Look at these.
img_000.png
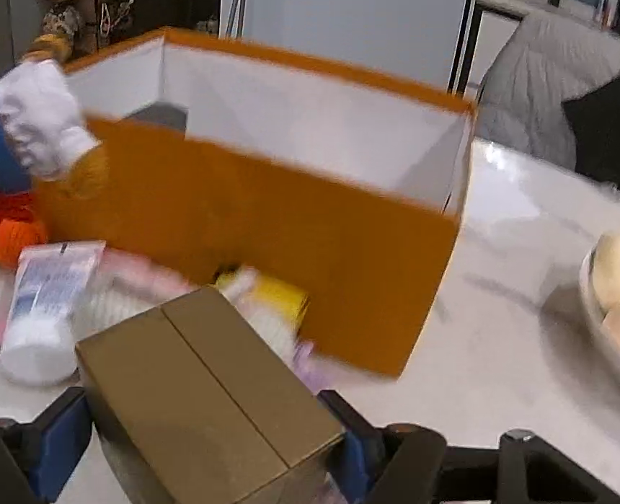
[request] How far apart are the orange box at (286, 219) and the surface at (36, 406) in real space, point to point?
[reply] roughly 170 millimeters
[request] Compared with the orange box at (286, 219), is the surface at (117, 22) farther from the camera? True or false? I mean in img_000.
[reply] true
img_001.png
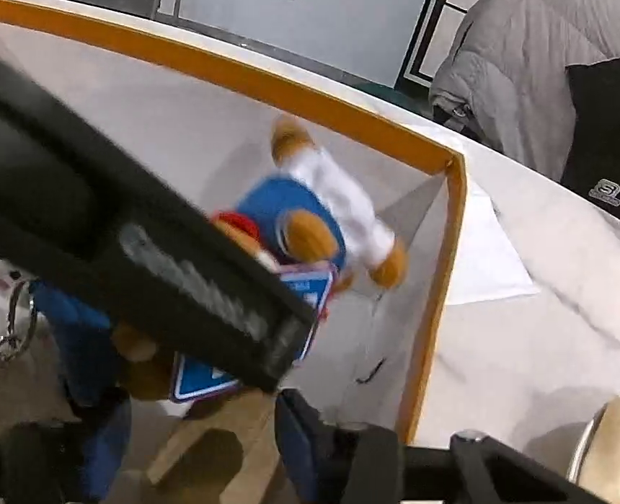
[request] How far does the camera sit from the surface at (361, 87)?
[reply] roughly 1841 millimeters
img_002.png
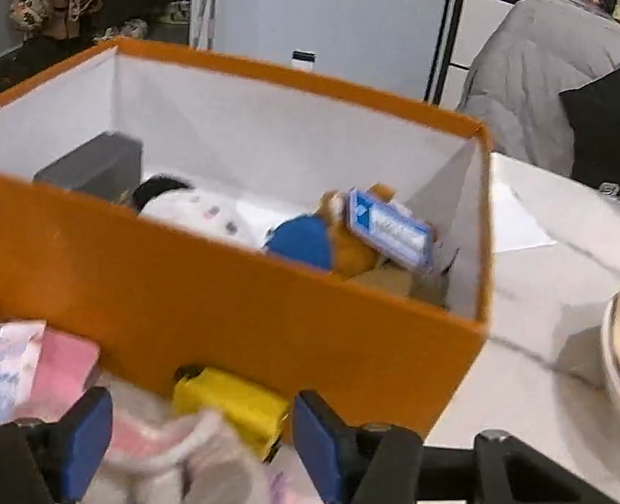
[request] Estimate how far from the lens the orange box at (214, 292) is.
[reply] roughly 216 millimeters
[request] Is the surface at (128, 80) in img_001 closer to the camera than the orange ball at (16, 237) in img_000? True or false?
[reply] true
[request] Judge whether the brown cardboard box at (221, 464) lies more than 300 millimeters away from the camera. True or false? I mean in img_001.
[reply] false
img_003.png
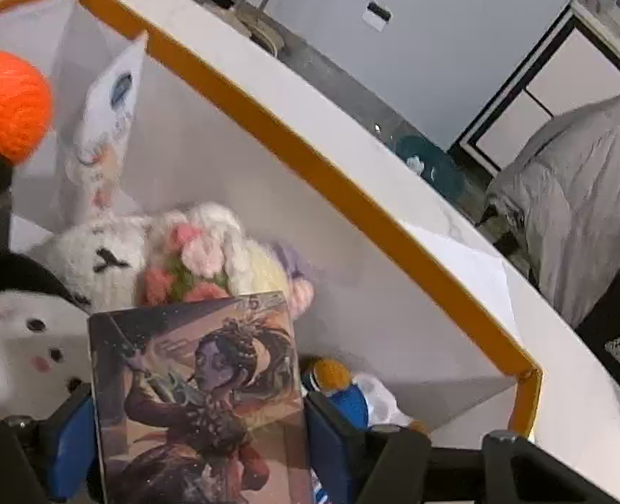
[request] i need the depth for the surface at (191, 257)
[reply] roughly 218 millimeters
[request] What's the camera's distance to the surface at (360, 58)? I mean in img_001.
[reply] roughly 1857 millimeters
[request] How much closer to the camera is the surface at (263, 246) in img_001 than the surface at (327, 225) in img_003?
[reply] 77 millimeters
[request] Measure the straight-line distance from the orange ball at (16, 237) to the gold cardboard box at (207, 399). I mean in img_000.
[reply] roughly 284 millimeters
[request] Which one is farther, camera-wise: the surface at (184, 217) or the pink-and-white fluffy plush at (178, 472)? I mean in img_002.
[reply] the surface at (184, 217)
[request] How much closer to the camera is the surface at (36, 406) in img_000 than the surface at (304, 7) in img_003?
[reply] 1522 millimeters
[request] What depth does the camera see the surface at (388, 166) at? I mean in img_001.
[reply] roughly 253 millimeters
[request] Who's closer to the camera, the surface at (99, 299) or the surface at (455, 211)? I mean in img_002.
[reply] the surface at (99, 299)
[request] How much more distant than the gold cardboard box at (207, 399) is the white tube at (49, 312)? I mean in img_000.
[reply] roughly 146 millimeters
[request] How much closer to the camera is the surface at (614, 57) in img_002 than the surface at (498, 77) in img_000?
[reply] 213 millimeters
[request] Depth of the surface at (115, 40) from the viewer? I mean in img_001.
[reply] roughly 247 millimeters
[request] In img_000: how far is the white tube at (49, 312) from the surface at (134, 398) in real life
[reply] roughly 178 millimeters
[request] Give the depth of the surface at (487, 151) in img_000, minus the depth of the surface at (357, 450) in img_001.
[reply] 554 millimeters
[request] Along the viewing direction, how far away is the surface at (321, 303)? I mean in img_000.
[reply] roughly 306 millimeters
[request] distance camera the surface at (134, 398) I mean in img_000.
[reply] roughly 102 millimeters
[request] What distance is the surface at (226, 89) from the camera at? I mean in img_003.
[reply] roughly 232 millimeters
